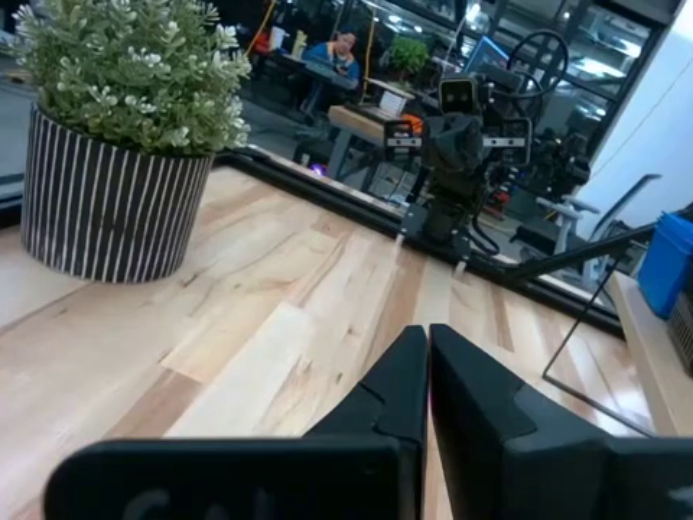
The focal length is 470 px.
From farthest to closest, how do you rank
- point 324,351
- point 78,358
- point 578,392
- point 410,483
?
point 578,392, point 324,351, point 78,358, point 410,483

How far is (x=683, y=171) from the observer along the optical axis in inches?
128.91

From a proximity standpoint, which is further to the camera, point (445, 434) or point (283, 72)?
point (283, 72)

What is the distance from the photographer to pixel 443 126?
54.8 centimetres

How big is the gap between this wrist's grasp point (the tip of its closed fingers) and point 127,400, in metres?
0.26

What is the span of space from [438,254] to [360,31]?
9.768 feet

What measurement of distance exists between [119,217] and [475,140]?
38.5 cm

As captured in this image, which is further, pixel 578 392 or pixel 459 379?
pixel 578 392

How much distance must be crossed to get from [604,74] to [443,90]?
10.910 feet

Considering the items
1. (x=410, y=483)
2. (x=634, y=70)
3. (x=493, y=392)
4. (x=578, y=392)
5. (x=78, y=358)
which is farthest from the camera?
(x=634, y=70)

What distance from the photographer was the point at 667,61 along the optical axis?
3.10 meters

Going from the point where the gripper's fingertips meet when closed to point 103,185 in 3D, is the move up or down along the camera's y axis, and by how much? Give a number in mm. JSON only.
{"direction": "up", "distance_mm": 74}

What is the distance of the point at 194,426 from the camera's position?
0.986ft

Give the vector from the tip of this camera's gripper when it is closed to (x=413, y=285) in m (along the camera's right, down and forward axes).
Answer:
(0.071, 0.013, 0.503)

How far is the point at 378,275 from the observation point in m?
0.60

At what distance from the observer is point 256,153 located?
32.77 inches

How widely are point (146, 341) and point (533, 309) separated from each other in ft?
1.82

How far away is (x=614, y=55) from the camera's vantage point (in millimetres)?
3152

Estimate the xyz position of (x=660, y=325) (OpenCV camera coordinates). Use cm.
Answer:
(24.2, 5.1, 34.0)

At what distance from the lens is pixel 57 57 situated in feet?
1.05

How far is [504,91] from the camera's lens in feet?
1.94

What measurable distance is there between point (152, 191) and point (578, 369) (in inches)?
20.52

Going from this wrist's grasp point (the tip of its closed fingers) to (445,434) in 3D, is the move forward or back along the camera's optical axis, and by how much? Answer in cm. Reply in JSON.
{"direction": "back", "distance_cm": 2.2}

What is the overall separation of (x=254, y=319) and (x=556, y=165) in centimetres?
237.8

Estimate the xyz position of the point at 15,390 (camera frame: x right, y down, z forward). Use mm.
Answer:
(-190, 75, 281)

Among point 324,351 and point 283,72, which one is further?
point 283,72

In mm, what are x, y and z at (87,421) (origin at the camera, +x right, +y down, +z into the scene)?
(-149, 93, 279)
